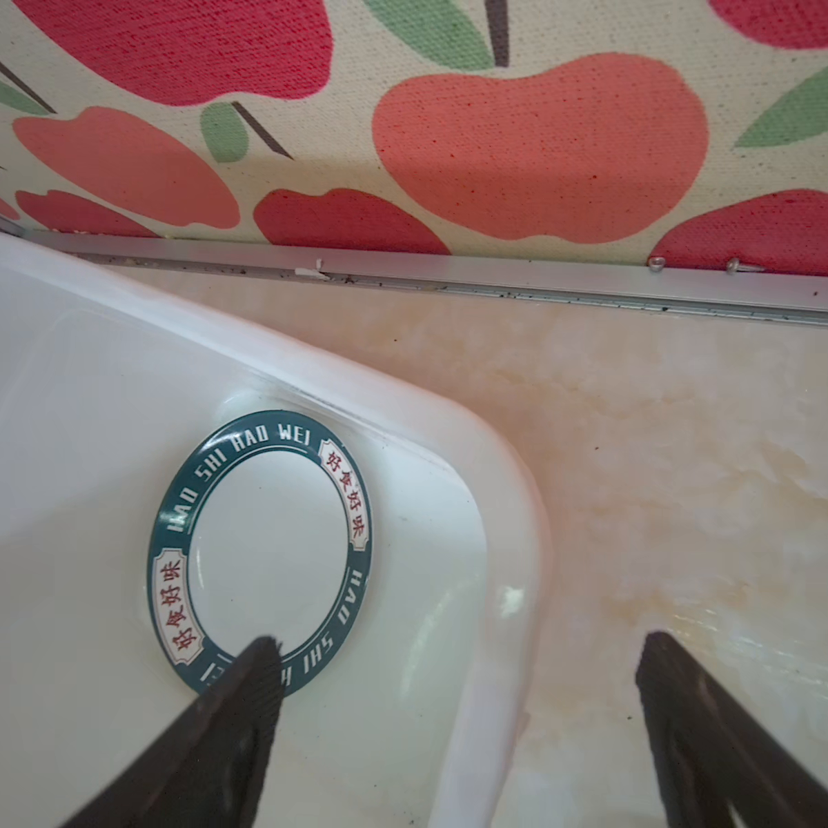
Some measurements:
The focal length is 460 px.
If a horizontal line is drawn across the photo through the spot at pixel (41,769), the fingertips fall above it.
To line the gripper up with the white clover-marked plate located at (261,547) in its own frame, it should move 137 millimeters to the left and 151 millimeters down.
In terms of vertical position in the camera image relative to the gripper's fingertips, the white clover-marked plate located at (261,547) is further up.
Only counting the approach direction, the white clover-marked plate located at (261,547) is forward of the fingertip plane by 188 millimeters.
